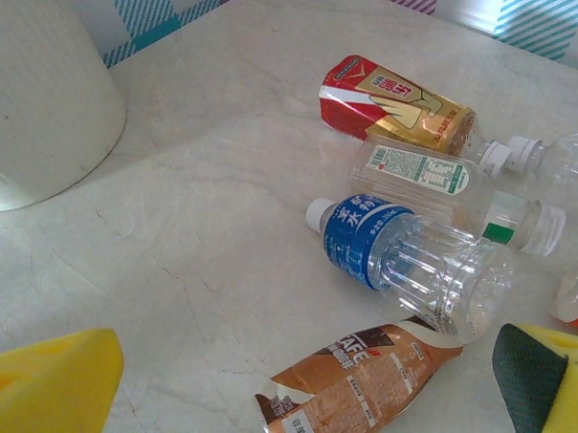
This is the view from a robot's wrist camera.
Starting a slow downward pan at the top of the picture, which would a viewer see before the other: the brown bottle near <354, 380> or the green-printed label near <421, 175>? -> the green-printed label
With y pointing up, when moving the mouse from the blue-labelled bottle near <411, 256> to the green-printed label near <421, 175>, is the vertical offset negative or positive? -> positive
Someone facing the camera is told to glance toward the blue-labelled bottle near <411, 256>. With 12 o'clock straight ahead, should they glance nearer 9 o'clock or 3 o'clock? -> 9 o'clock
